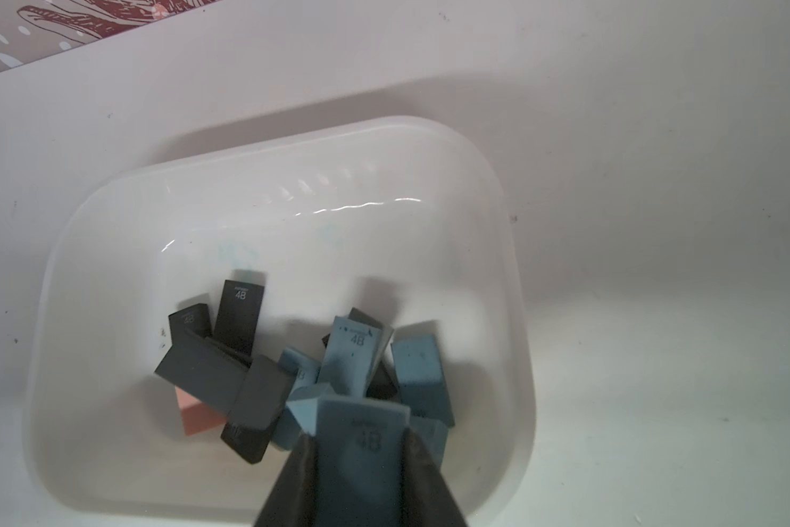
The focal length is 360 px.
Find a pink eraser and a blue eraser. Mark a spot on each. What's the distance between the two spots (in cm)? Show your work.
Pink eraser: pixel (199, 418), depth ≈ 21.0 cm
Blue eraser: pixel (415, 351), depth ≈ 19.3 cm
Gap across the image ≈ 13.1 cm
Depth gap = 21.0 - 19.3 = 1.7 cm
Distance = √(gap across the image² + depth gap²) = √(13.1² + 1.7²) = 13.2 cm
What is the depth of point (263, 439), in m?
0.184
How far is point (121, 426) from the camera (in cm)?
21.9
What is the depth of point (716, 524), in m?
0.157
